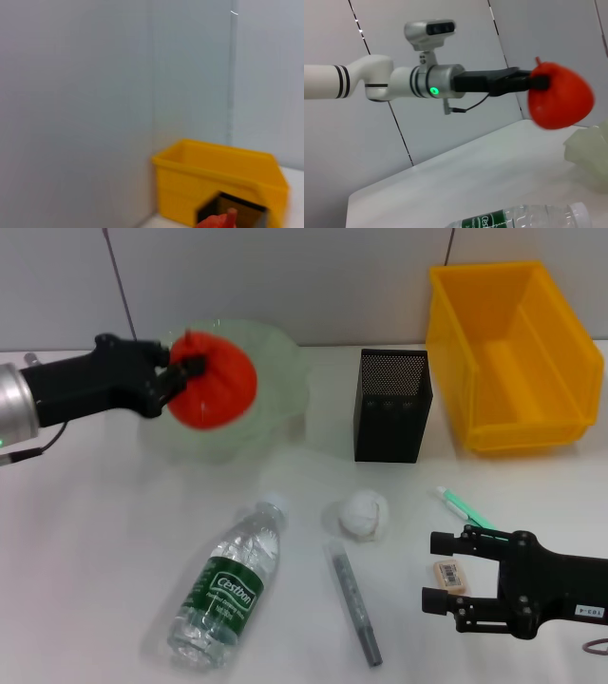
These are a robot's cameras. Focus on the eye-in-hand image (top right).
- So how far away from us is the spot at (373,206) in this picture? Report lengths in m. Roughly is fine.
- 0.68 m.
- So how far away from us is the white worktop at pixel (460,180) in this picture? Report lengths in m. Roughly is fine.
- 0.65 m.
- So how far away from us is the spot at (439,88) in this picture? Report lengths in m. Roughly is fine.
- 0.49 m.
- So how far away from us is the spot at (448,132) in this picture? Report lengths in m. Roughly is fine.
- 0.93 m.
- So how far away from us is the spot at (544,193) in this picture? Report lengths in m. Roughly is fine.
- 0.49 m.
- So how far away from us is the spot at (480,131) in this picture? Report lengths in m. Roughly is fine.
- 0.96 m.
